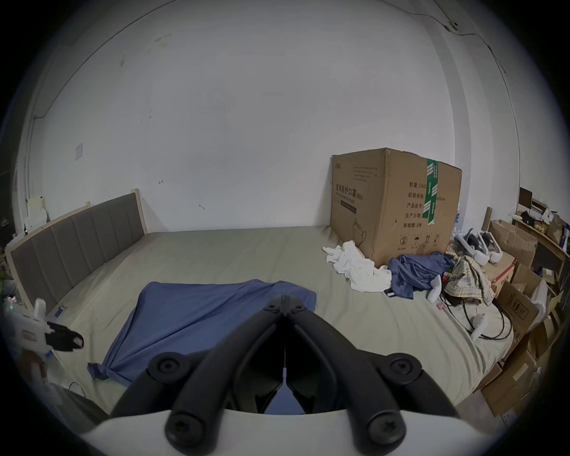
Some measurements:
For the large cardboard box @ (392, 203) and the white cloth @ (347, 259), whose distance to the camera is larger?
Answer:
The white cloth
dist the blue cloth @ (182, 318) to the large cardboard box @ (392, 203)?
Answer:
805mm
